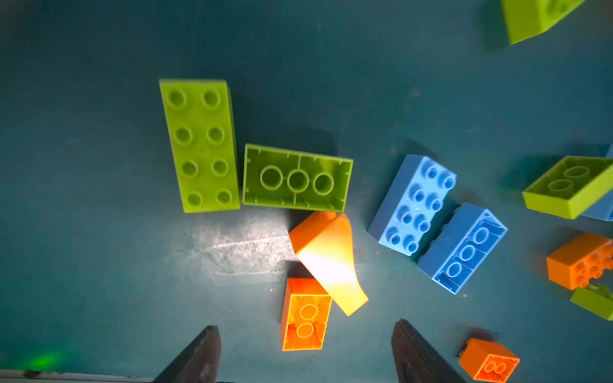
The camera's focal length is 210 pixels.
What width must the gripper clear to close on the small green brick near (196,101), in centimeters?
3.2 centimeters
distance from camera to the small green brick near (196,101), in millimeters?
110 millimeters
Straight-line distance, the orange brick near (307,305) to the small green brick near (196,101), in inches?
5.6 inches
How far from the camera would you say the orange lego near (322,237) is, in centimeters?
13.5 centimeters
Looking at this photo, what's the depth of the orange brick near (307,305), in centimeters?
15.9 centimeters
